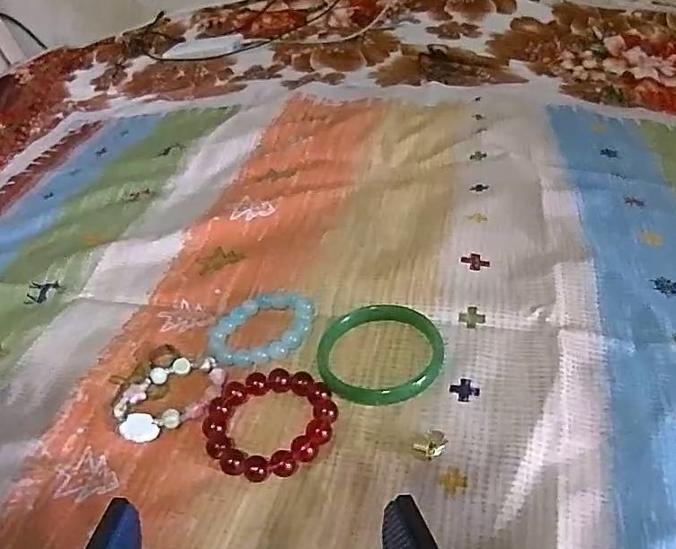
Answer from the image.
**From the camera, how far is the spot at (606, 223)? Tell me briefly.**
About 40.3 centimeters from the camera.

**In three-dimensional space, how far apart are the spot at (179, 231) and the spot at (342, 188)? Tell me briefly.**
Approximately 14.6 centimeters.

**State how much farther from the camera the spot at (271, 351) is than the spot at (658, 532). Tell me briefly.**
12.0 centimeters.

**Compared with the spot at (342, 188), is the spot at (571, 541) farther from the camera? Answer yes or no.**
No

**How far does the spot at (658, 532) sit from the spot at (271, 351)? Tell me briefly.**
Straight line: 23.8 centimeters.

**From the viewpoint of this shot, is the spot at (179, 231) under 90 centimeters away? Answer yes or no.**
Yes

